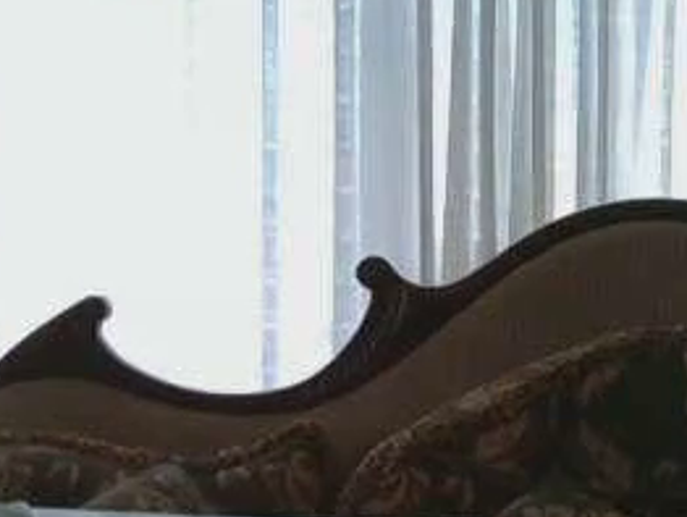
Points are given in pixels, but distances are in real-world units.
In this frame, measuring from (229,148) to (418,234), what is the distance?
1.637 feet

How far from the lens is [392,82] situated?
8.066 ft

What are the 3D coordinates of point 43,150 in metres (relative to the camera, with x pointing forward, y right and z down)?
(2.561, -0.741, -0.263)

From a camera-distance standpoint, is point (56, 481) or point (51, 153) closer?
point (56, 481)

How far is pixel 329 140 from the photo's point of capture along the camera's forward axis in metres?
2.47

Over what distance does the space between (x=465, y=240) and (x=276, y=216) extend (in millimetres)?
453

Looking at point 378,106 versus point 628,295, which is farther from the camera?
point 378,106

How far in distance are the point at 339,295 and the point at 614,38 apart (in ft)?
2.83

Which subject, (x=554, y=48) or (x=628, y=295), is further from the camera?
(x=554, y=48)

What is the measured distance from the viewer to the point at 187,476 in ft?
5.43

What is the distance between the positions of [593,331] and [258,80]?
3.675 feet

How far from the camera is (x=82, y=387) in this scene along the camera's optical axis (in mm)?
1923

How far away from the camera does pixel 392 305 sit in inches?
74.07

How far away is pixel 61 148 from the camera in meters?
2.56

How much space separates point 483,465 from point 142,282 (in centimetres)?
123.0

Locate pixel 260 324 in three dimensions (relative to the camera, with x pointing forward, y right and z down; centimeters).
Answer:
(249.4, -20.0, 16.2)

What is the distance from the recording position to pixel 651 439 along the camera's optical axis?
1.51 m

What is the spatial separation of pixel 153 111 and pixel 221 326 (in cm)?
54.6

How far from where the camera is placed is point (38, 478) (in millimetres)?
1674

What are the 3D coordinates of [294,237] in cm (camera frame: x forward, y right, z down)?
(248.3, -11.6, -4.7)

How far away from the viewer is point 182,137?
2516mm
